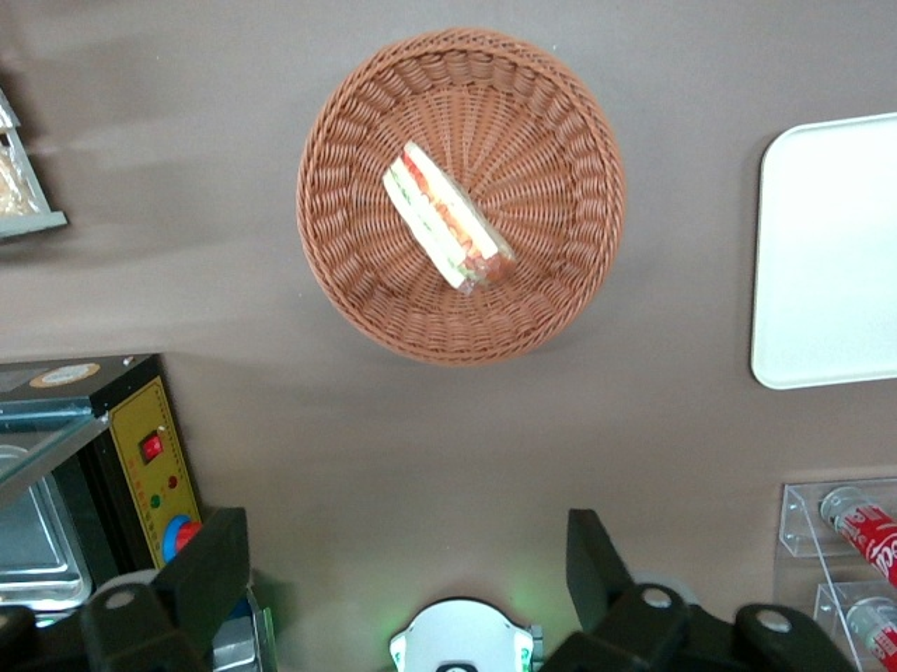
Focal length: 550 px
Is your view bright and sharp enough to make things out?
Yes, the view is well lit and mostly clear, with soft shadows on the surface.

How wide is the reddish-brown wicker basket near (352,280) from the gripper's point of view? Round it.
29 centimetres

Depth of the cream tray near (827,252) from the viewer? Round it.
54 centimetres

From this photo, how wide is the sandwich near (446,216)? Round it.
5 centimetres

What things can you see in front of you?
I can see a wicker basket, a wrapped sandwich, a white tray, red cans in a clear rack, a black machine with a yellow panel, a white device and part of a rack holding a clear packet.

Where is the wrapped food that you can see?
The wrapped food is in the round woven basket.

